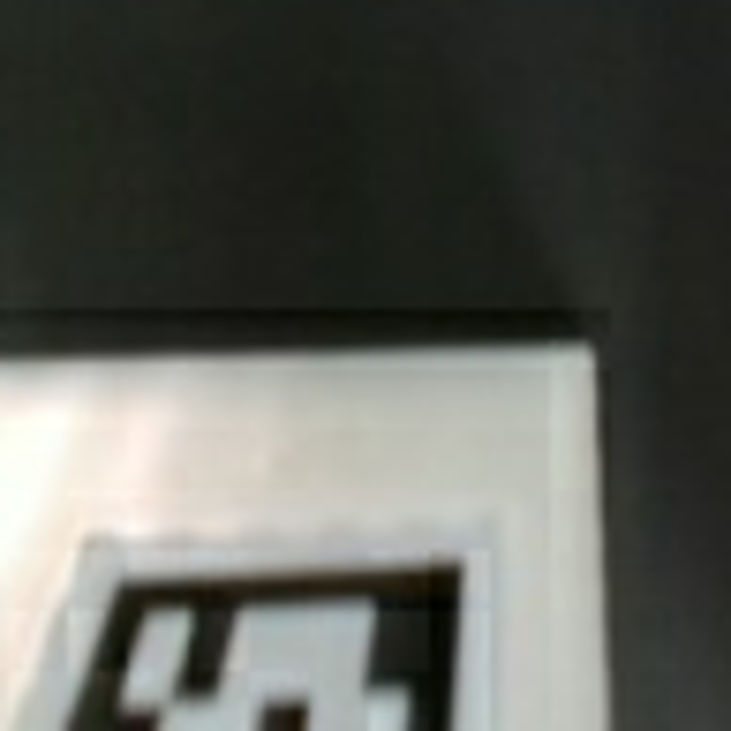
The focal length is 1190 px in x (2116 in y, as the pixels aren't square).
(1) Pixel 568,606 — depth? (Unit: mm)
Solution: 70
(2) camera to pixel 192,101 distance pls
(Unit: mm)
Solution: 84
(3) Guess how far pixel 41,365 is from the lens. (Unit: mm)
Solution: 90
(4) Please tell me whether pixel 162,689 or pixel 689,682 is farther from the camera.
Solution: pixel 689,682
(5) Distance of pixel 433,629 from the lens? (Unit: mm)
Solution: 69
(6) does the camera sit more than 110 mm from pixel 357,41
Solution: No
(7) Give the 3D distance separating pixel 568,606 and pixel 357,41. (Unit: mm)
Solution: 26
